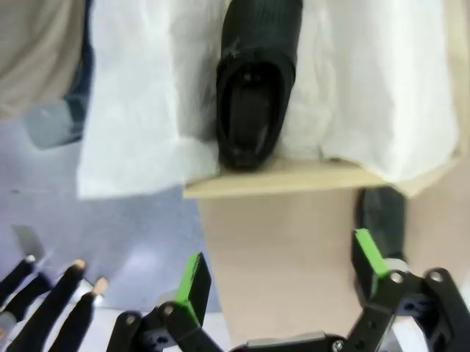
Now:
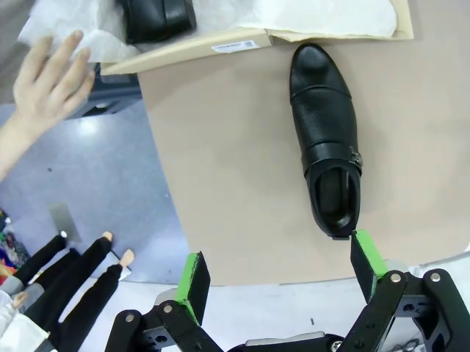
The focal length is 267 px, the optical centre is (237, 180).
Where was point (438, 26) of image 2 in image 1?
out of view
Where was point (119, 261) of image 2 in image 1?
[92, 288]
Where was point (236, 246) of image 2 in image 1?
[275, 323]
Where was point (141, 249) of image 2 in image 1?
[116, 277]
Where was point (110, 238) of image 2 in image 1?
[82, 266]
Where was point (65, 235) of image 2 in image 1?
[33, 259]
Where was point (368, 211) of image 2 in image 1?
hidden
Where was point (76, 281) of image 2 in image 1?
[53, 315]
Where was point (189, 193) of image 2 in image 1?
[236, 284]
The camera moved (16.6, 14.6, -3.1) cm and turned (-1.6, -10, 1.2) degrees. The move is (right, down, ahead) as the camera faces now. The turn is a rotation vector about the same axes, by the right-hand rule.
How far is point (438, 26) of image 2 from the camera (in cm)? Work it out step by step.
Match in image 1: out of view, so can't triangulate
Depth ≈ 28.2 cm
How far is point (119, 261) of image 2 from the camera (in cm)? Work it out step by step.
Match in image 1: (92, 288)
Lens distortion: too large to triangulate
Depth ≈ 186.5 cm
